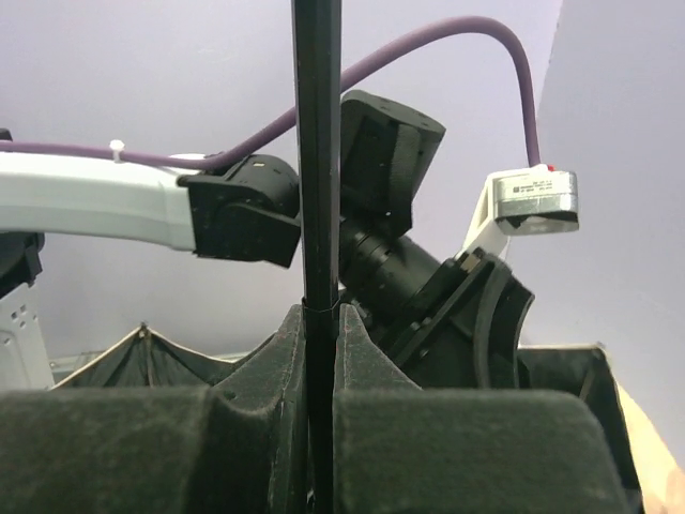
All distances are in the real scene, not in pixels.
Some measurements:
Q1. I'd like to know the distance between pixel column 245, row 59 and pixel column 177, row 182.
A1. 39.2 centimetres

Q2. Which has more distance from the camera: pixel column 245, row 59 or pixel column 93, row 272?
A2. pixel column 93, row 272

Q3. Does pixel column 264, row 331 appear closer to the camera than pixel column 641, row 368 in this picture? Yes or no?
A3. no

